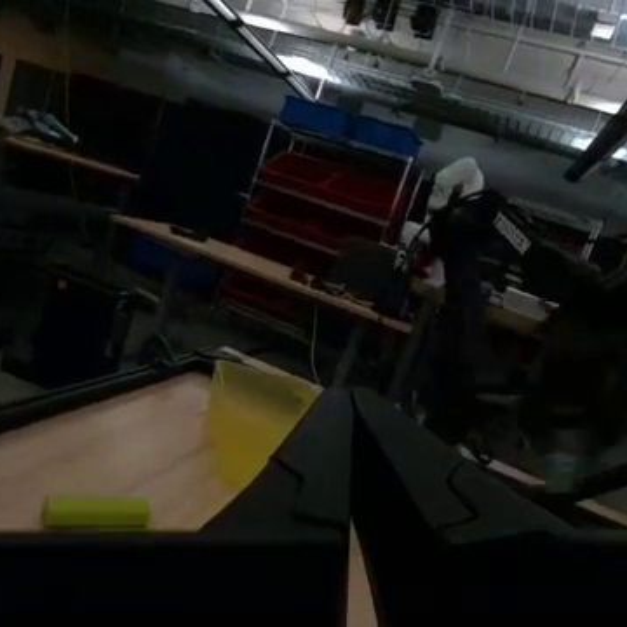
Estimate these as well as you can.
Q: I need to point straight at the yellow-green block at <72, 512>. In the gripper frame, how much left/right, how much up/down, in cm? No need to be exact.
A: 18 cm to the left, 22 cm down
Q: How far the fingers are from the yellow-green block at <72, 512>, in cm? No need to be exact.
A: About 37 cm
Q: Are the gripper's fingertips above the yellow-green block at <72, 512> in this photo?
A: Yes
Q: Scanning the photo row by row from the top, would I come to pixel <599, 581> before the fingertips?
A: No
